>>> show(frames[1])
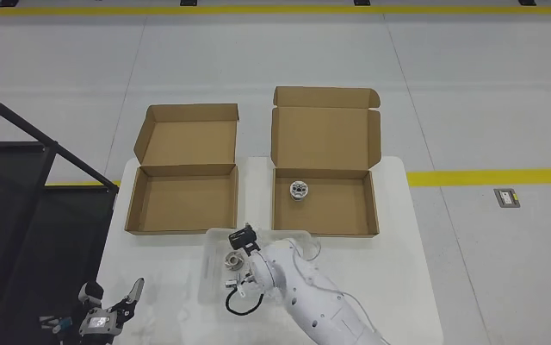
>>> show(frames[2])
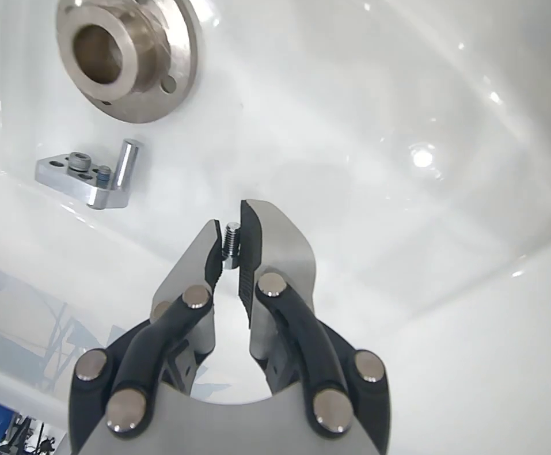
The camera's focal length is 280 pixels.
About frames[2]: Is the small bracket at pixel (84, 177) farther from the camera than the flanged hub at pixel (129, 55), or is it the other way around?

the small bracket

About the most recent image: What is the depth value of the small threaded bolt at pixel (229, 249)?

It's about 11.8 centimetres away.

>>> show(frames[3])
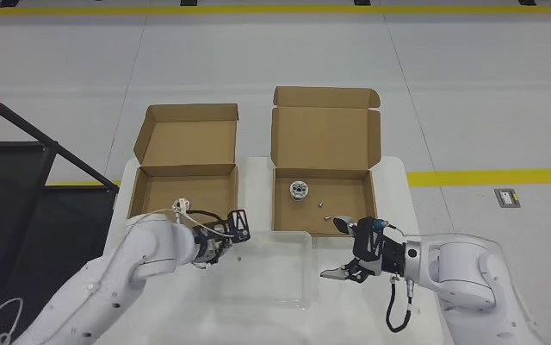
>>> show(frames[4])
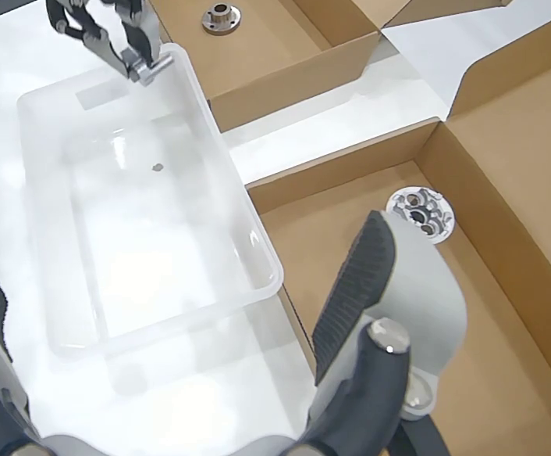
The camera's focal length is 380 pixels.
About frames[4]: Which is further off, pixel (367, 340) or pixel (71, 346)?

Pixel (71, 346) is farther.

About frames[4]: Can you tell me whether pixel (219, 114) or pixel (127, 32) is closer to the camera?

Pixel (127, 32) is nearer the lens.

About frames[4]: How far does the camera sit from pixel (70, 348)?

Depth: 31.3 centimetres.

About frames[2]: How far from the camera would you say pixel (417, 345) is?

Roughly 21.6 centimetres.

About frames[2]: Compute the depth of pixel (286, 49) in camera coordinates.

Depth: 10.1 centimetres.

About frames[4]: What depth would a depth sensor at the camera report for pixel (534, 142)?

I'd estimate 37.1 centimetres.

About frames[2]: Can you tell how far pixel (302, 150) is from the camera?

The camera is 12.7 centimetres from pixel (302, 150).

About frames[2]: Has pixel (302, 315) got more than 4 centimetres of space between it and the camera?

Yes

